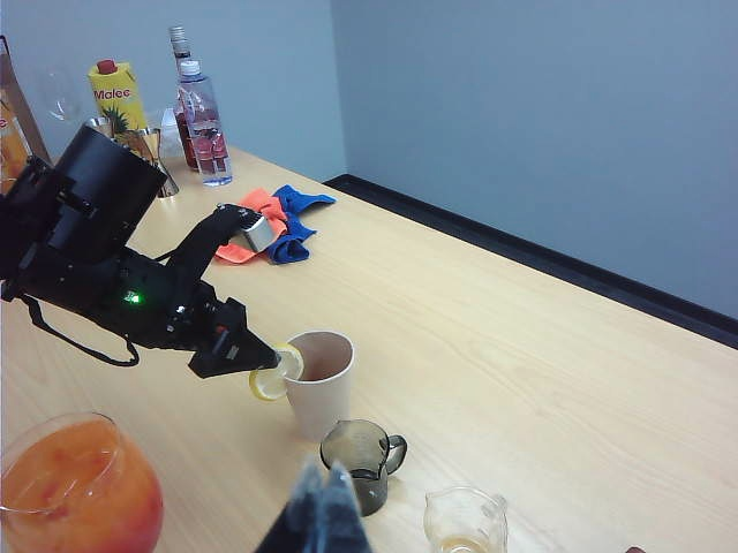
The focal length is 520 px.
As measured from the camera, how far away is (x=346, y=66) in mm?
2507

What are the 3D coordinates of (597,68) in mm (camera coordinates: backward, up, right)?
(-1622, 635, 684)

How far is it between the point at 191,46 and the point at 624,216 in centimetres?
172.4

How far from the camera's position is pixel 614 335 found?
2.078ft

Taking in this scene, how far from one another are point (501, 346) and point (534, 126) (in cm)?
146.0

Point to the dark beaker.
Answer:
(363,461)

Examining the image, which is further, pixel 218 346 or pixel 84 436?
pixel 218 346

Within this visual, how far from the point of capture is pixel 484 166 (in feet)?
7.051

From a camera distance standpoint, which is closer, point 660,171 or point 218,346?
point 218,346

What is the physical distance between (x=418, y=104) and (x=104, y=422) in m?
2.159

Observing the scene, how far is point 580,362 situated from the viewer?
599 mm

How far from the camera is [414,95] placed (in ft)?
7.413

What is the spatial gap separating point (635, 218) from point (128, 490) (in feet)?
5.911

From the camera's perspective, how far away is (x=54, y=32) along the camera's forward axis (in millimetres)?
1728

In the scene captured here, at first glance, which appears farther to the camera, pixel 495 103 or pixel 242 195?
pixel 495 103

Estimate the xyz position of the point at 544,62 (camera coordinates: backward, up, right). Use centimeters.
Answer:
(-174.1, 70.1, 55.9)

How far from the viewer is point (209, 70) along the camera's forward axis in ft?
7.025

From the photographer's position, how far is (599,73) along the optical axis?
5.330 ft
